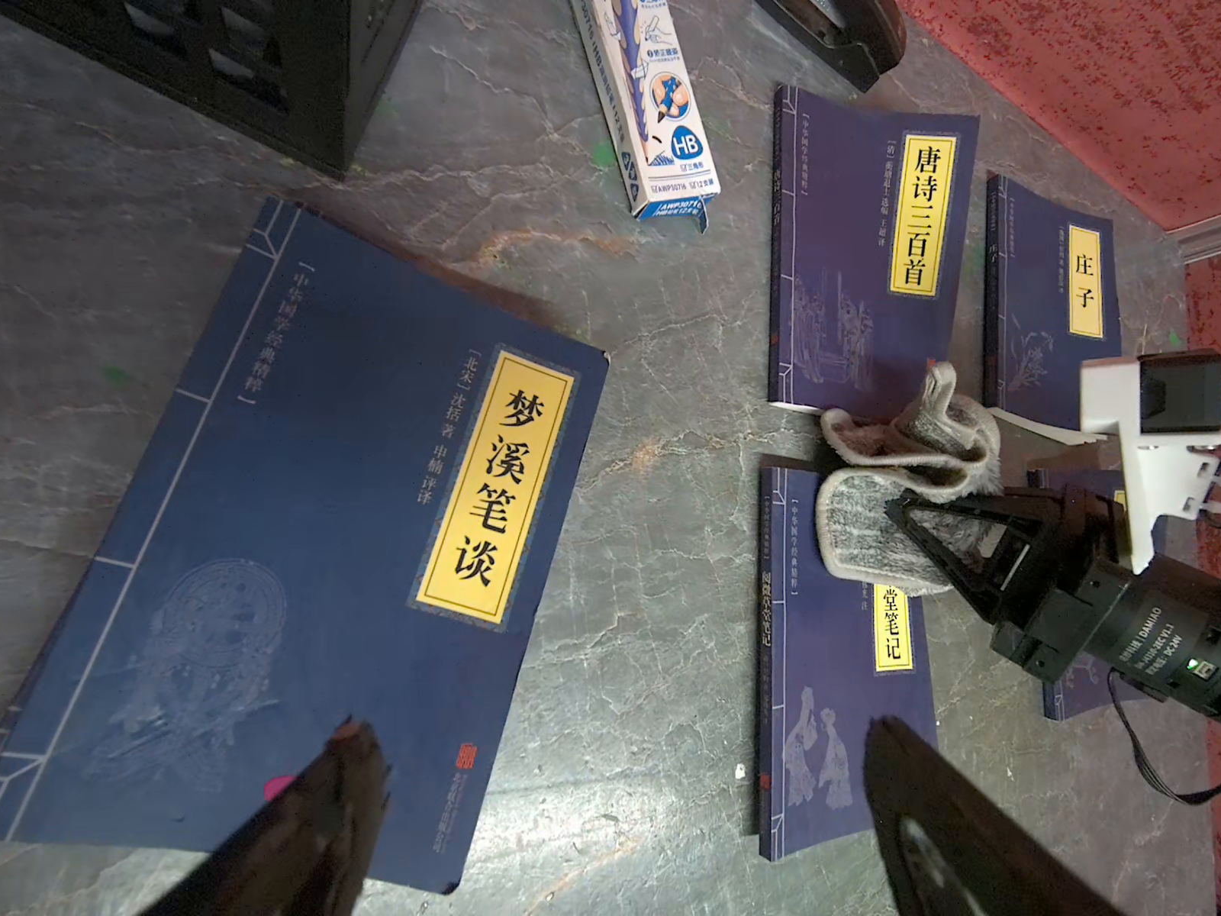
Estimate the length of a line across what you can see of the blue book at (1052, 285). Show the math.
True size ≈ 18.8 cm
Edge pixels: (1049, 434), (1055, 204)
Size in pixels = √((1055 − 1049)² + (434 − 204)²) = 230 px
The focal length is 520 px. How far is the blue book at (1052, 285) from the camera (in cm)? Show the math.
Distance = focal length × true size / size in pixels = 520 × 18.8 / 230 = 42.5 cm
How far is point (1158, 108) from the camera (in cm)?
47.7
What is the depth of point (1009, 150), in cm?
44.8
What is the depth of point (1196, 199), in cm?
58.8
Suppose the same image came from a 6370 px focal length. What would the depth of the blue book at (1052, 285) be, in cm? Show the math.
Distance = focal length × true size / size in pixels = 6370 × 18.8 / 230 = 520.7 cm
